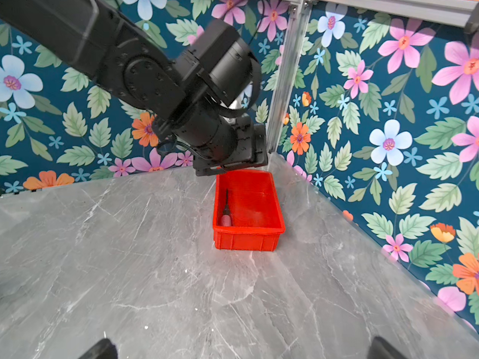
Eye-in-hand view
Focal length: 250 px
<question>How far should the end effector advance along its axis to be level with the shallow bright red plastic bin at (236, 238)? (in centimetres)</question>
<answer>About 33.8 cm.</answer>
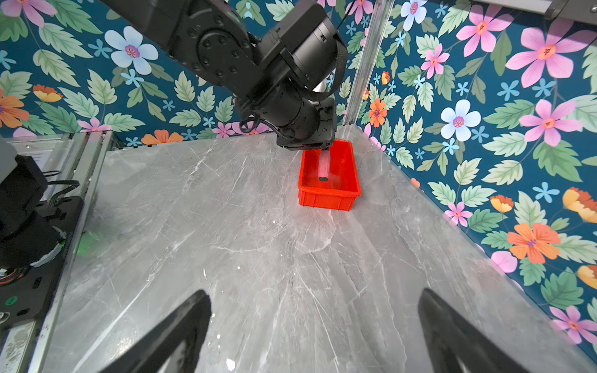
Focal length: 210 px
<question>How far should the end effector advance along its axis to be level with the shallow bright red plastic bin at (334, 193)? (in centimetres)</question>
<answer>About 31.6 cm.</answer>
